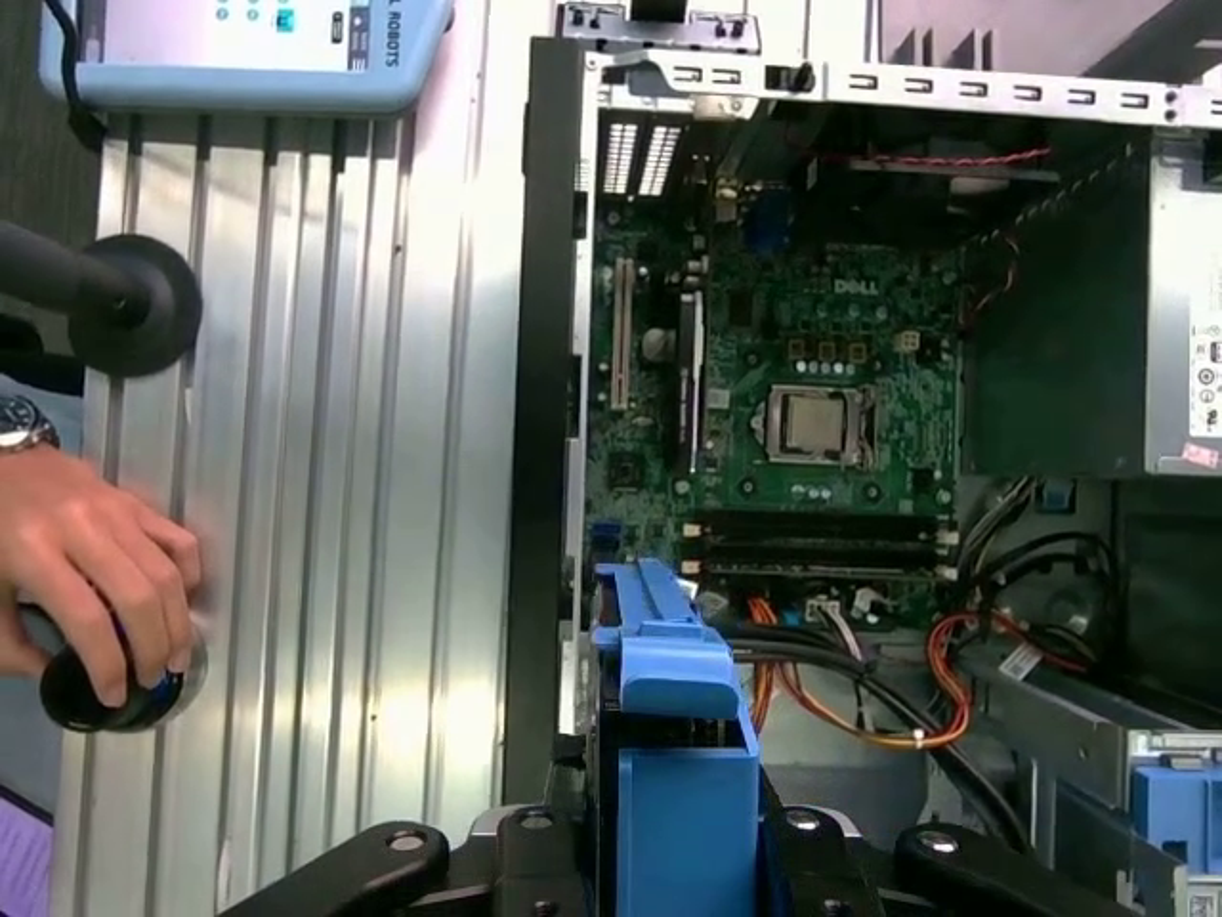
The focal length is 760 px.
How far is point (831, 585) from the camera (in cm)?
42.8
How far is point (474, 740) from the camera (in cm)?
44.8
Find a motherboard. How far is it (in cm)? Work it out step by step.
Location: (774, 425)
Edge pixels: (767, 594), (780, 232)
Span in the image = √((780 − 767)² + (594 − 232)²) = 362 px
True span ≈ 20.9 cm
Depth = focal length × true span / span in the image = 760 × 20.9 / 362 = 43.9 cm
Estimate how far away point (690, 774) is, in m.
0.111
